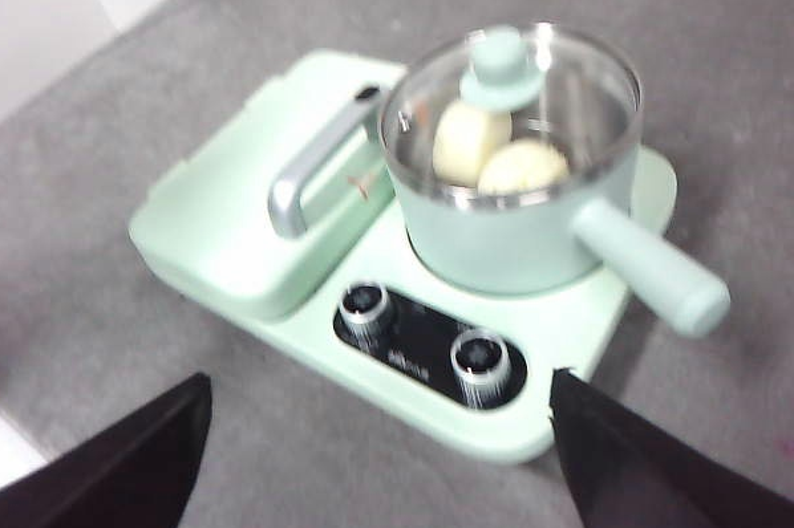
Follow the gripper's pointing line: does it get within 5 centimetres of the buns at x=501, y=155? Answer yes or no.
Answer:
no
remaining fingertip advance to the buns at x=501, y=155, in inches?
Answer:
10.5
